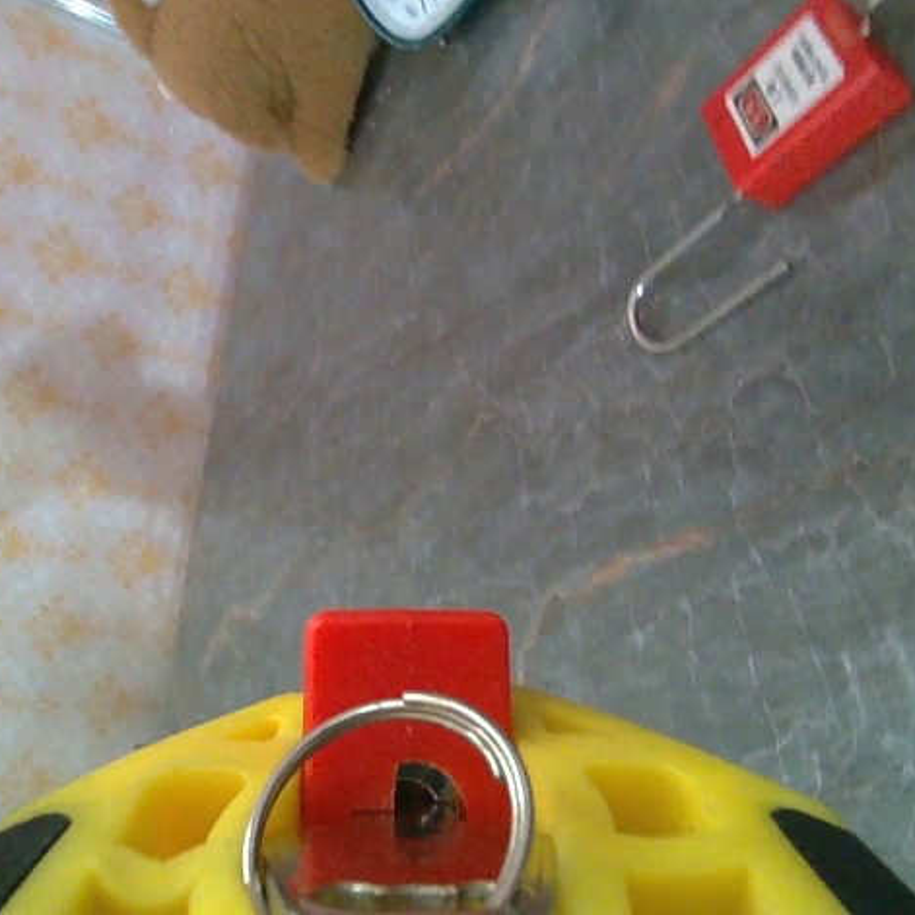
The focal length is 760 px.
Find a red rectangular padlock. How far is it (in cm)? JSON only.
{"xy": [818, 88], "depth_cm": 20.4}
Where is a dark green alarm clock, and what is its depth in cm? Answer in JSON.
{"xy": [412, 16], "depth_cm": 42.3}
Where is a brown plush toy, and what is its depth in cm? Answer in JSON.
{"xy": [265, 59], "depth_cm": 48.7}
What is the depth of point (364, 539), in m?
0.42
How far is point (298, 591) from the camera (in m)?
0.48
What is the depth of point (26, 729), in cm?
69.6
